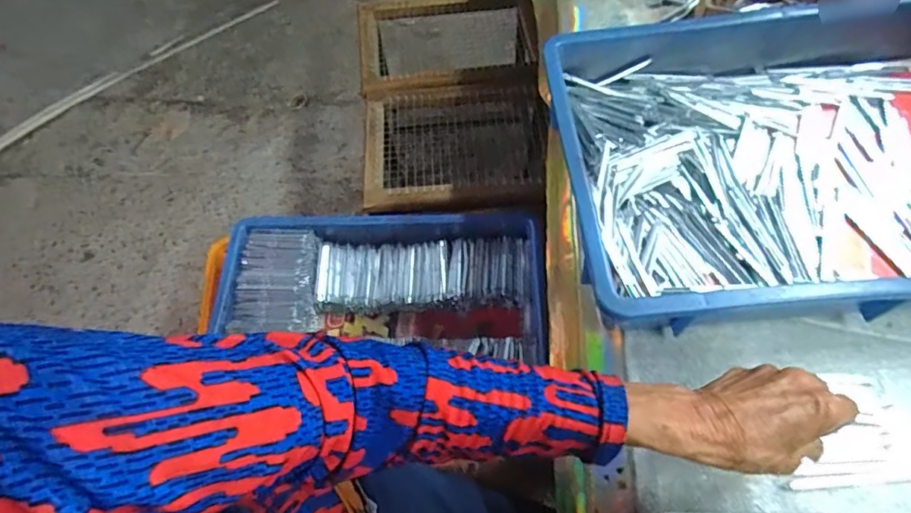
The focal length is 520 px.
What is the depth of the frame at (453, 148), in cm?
83.6
